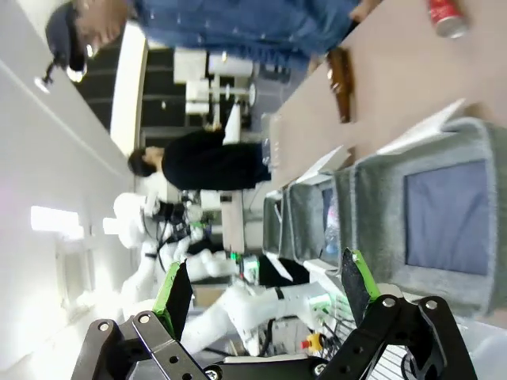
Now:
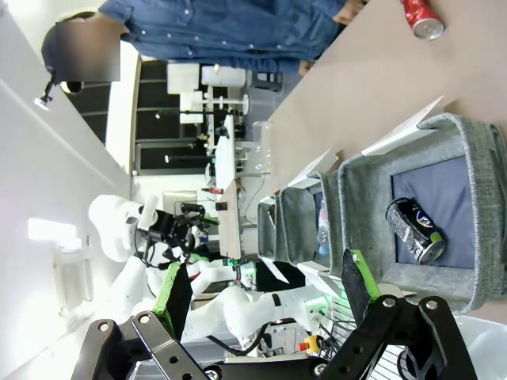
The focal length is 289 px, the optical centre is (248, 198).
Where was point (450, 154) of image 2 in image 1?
[469, 158]
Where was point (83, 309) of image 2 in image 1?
[85, 300]
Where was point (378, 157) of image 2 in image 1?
[393, 156]
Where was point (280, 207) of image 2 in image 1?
[287, 203]
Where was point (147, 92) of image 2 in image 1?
[153, 80]
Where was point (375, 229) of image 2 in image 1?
[387, 230]
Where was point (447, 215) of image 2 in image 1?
[460, 220]
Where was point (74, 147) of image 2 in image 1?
[79, 135]
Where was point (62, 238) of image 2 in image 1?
[65, 226]
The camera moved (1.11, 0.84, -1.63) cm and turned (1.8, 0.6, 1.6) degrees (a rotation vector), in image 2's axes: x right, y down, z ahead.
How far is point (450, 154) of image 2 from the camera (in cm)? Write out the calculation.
Same point in image 1: (469, 158)
Lens distortion: too large to triangulate
Estimated depth ≈ 33.3 cm
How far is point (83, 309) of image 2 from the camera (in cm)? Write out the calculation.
Same point in image 1: (85, 300)
Lens distortion: too large to triangulate
Estimated depth ≈ 273.4 cm
